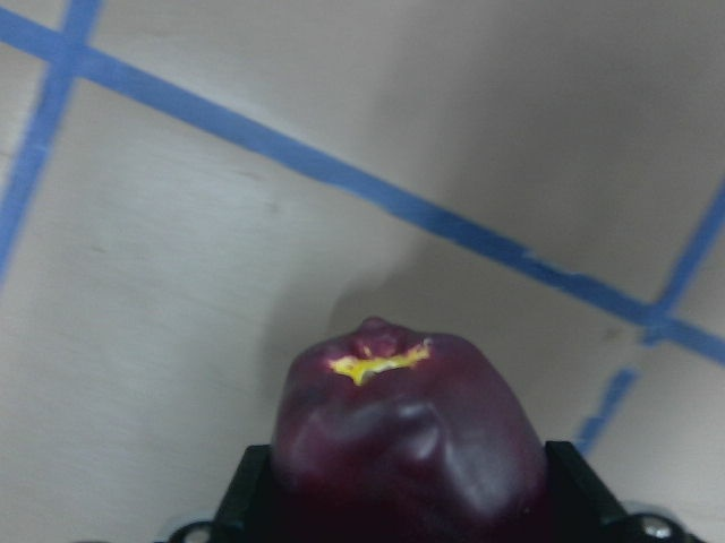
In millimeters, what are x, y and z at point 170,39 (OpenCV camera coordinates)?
(-65, -78, 174)

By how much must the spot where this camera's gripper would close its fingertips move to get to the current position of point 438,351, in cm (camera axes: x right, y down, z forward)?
(1.0, -3.4, -0.2)

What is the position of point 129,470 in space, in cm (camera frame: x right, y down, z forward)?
(-9.4, 7.9, 21.0)

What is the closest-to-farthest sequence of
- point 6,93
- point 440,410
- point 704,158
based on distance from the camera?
point 440,410
point 6,93
point 704,158

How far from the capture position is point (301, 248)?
0.194 meters

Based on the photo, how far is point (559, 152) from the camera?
0.194 meters

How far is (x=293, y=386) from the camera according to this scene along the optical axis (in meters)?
0.155

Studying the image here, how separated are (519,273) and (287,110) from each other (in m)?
0.106

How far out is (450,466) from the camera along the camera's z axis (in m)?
0.135

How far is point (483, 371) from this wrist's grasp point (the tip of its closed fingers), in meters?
0.036

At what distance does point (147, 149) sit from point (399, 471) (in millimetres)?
134

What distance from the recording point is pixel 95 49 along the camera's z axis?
0.568ft

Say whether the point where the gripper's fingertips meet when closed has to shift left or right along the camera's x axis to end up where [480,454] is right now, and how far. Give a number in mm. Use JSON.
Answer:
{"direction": "right", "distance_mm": 18}

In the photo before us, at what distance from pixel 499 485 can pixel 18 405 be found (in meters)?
0.179

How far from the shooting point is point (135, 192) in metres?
0.185

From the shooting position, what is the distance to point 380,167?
190 millimetres

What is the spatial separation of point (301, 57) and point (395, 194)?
57 mm

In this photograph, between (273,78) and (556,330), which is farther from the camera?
(556,330)

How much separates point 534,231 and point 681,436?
4.59 inches

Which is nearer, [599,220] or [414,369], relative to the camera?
[414,369]

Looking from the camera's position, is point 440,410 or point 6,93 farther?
point 6,93

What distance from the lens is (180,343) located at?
0.199 meters

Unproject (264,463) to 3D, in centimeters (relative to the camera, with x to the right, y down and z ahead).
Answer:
(-2.7, 5.0, 13.9)

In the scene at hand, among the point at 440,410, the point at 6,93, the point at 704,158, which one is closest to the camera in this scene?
the point at 440,410

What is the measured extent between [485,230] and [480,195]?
0.53 inches

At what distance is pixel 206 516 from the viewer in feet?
0.707

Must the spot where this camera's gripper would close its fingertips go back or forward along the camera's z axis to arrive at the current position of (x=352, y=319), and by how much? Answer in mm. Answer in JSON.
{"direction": "forward", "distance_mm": 42}
